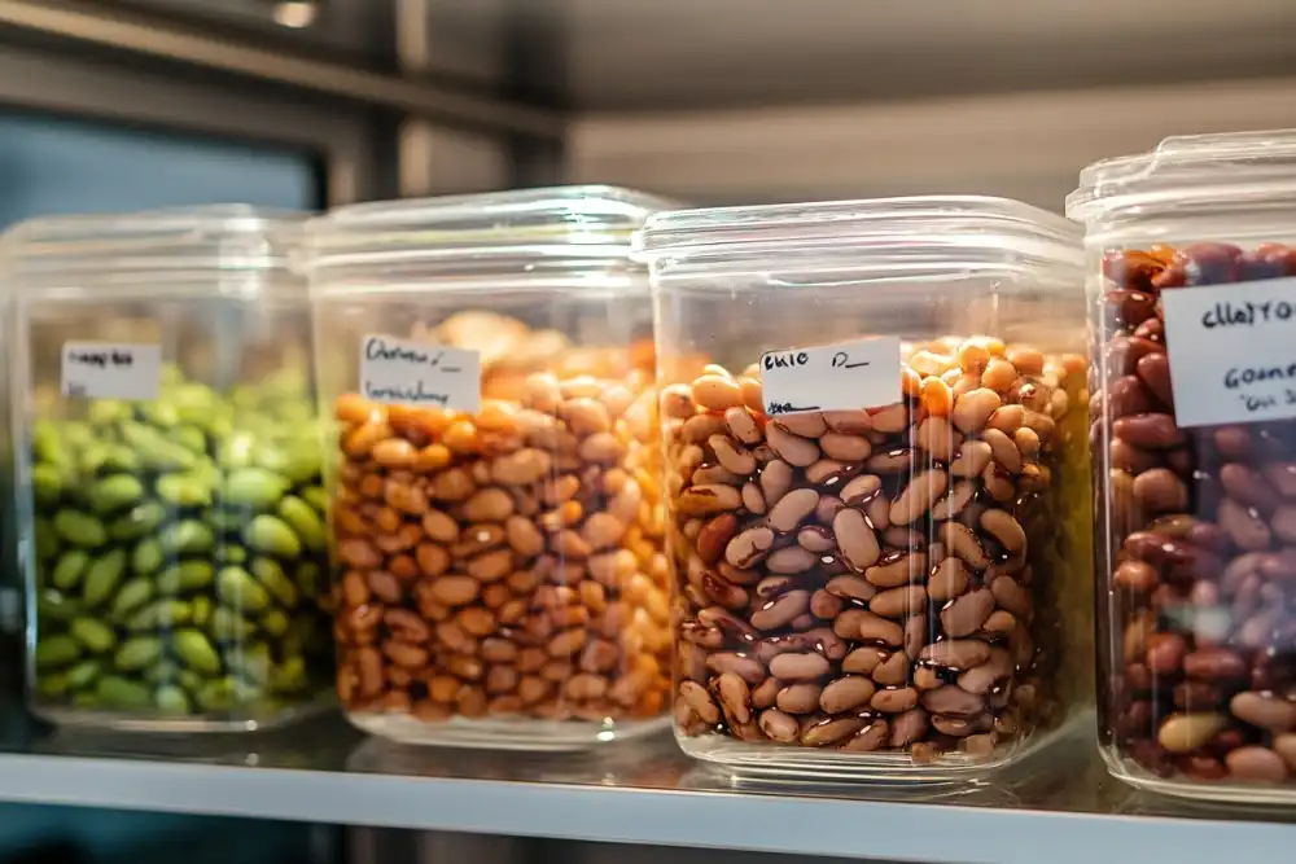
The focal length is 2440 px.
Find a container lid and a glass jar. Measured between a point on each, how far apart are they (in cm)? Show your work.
Container lid: pixel (870, 231), depth: about 66.2 cm
Glass jar: pixel (875, 482), depth: about 64.2 cm
Offset across the image: about 6.8 cm
Depth offset = 66.2 - 64.2 = 2.0 cm
Total distance = sqrt(offset across the image^2 + depth offset^2) = sqrt(6.8^2 + 2.0^2) = 7.1 cm
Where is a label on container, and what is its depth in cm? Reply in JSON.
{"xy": [832, 376], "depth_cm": 64.4}
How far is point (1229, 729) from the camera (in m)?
0.611
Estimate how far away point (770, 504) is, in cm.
65.3
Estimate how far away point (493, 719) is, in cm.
71.0
